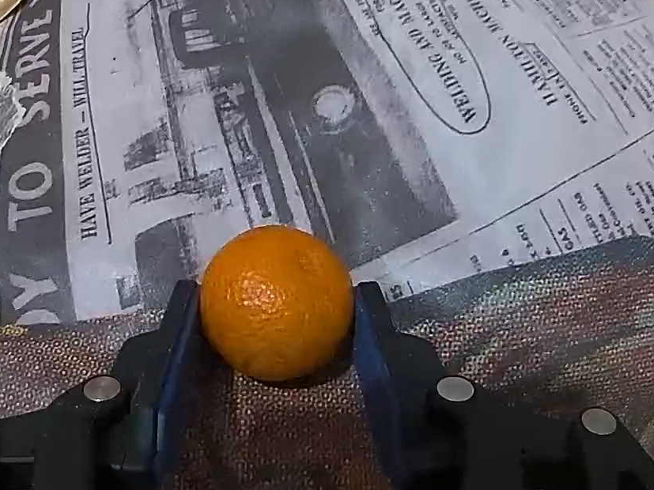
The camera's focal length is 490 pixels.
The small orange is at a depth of 10 cm.
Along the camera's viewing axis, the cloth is 16 cm out.
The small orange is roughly 4 cm across.
